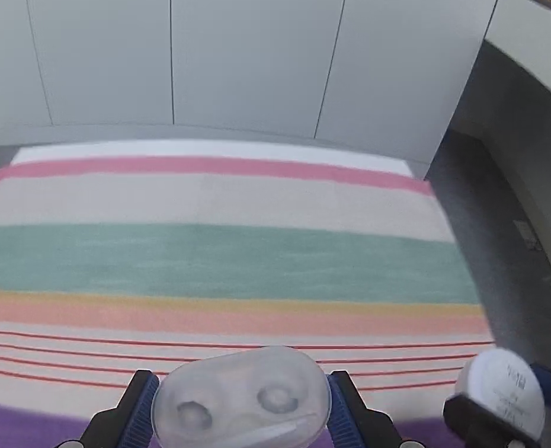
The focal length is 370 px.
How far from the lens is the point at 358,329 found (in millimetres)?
294

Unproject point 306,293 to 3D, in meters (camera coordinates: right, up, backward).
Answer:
(0.027, -0.060, -0.312)

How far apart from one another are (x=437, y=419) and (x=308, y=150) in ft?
1.139

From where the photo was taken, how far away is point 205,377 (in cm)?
11.5

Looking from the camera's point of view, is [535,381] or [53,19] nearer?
[535,381]

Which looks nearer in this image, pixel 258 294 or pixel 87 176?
pixel 258 294

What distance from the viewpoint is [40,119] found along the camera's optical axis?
1.103 m

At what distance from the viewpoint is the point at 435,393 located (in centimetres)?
26.1

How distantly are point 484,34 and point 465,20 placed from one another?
0.079 meters

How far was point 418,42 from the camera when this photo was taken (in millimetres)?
928

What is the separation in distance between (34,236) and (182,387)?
297mm

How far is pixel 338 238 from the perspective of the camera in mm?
366

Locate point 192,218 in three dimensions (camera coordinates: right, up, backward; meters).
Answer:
(-0.082, 0.007, -0.356)

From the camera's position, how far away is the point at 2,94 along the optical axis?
1003mm

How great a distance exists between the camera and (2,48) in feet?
2.875

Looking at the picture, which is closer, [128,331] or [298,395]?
[298,395]

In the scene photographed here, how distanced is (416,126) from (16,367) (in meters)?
1.230

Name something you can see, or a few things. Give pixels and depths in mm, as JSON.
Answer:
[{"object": "striped blanket", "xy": [206, 261], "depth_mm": 320}]
